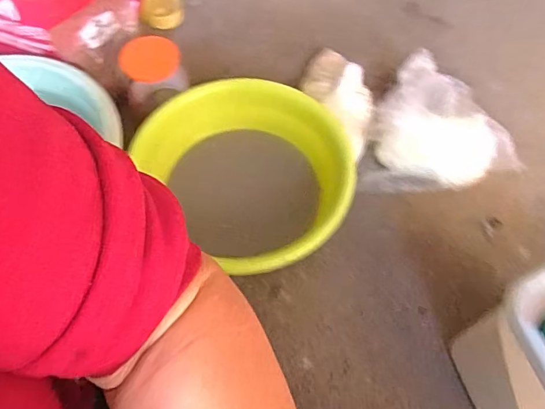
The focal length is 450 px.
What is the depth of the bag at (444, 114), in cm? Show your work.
Opposite edges: (358, 165), (523, 165)
Physical size ≈ 28.7 cm
Apparent size = 523 - 358 = 165 px
Depth = focal length * physical size / apparent size = 450 * 28.7 / 165 = 78.3 cm
